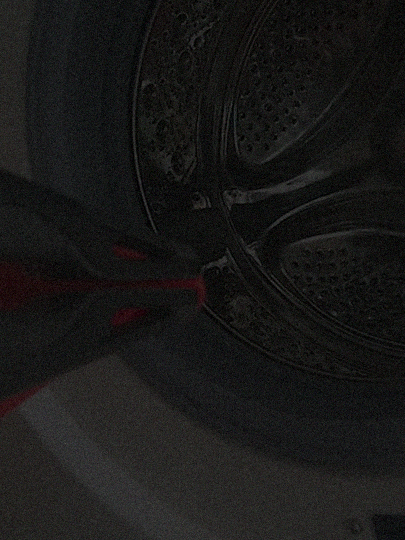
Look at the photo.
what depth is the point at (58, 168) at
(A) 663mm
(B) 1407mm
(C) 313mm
C
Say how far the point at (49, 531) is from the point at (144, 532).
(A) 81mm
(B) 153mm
A
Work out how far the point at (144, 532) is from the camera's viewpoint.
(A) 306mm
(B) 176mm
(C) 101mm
A
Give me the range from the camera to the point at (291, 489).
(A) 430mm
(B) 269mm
B
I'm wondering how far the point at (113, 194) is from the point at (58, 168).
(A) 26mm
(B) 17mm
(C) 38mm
C
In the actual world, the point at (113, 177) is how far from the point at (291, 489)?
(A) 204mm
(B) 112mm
A
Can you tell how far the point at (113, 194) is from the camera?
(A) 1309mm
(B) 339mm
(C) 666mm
B
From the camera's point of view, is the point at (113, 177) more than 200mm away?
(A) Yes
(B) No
A
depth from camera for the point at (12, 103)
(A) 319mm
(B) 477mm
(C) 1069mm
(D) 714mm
A
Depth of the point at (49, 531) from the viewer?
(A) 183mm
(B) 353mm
B
